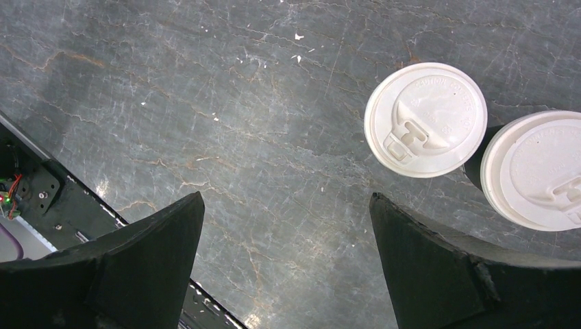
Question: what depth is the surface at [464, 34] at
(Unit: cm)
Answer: The surface at [464, 34] appears at a camera distance of 31.1 centimeters.

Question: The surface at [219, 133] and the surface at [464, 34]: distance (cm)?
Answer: The surface at [219, 133] and the surface at [464, 34] are 30.2 centimeters apart.

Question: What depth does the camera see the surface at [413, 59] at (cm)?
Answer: From where the picture was taken, the surface at [413, 59] is about 32.4 centimeters away.

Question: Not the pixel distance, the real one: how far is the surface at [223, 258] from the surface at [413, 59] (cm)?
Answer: The distance from the surface at [223, 258] to the surface at [413, 59] is 34.4 centimeters.

